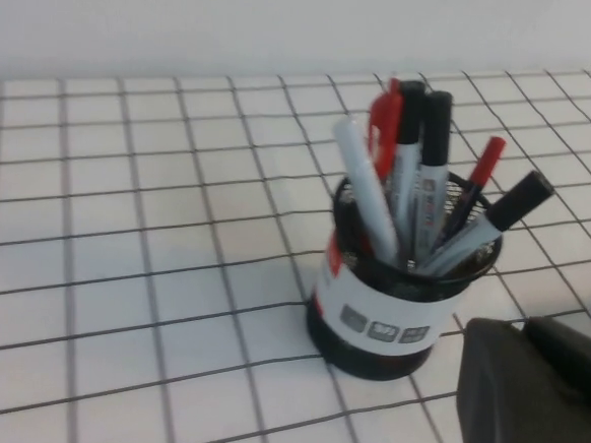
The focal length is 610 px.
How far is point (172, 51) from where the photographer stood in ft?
1.806

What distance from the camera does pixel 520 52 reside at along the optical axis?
64.9cm

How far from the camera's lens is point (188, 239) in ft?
1.406

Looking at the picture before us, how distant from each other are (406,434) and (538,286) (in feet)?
0.537

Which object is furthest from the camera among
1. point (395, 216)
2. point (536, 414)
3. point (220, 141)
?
point (220, 141)

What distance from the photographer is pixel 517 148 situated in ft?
1.840

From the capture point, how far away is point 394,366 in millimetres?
358

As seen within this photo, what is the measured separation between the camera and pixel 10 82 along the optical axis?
0.531 meters

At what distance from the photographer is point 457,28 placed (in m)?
0.609

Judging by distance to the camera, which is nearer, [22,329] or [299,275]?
[22,329]

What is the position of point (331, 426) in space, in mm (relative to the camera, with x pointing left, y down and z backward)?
(-20, 114, -341)

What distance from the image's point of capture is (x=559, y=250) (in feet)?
1.545

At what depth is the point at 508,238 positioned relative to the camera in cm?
47.4

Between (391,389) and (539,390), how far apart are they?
290 mm

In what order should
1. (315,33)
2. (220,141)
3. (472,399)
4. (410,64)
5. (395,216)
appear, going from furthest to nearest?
(410,64)
(315,33)
(220,141)
(395,216)
(472,399)

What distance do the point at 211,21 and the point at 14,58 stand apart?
169mm

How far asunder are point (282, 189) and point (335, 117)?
115 mm

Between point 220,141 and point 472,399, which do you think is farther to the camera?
point 220,141

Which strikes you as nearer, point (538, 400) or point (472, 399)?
point (538, 400)

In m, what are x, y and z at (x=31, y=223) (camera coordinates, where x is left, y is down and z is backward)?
(0.180, 0.001, -0.419)

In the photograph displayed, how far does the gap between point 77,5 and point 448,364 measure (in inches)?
15.56

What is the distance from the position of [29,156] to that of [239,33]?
8.32 inches

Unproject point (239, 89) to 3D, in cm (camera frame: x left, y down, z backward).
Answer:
(5.2, -12.2, -57.1)
